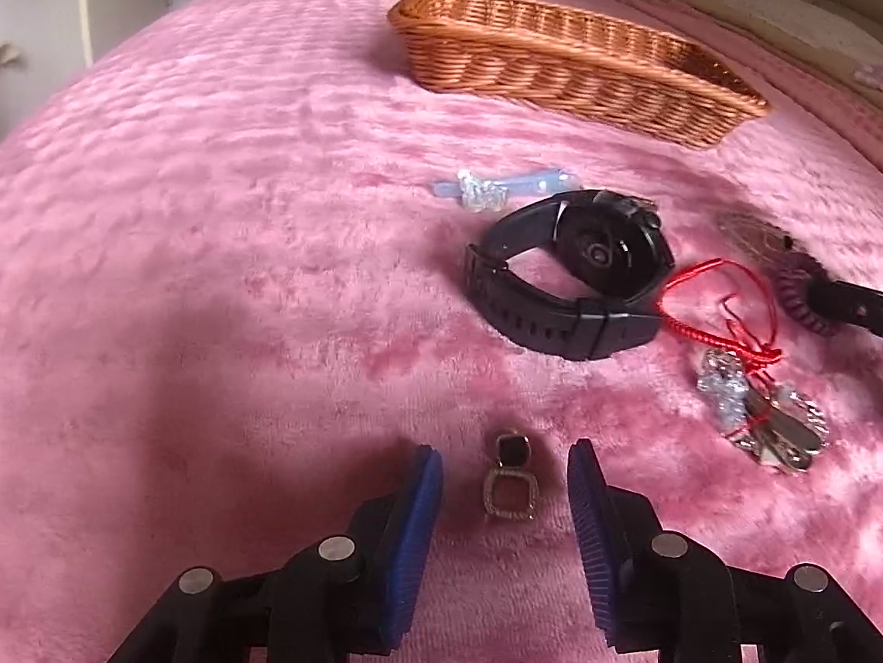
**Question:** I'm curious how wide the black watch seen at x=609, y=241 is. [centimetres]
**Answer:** 7.3

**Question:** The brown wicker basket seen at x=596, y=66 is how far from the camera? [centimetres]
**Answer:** 27.5

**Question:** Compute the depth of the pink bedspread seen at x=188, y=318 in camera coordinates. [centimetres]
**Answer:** 13.9

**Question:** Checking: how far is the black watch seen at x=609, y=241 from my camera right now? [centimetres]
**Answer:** 17.5

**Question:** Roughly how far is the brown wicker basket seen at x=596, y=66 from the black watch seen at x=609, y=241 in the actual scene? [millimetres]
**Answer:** 176

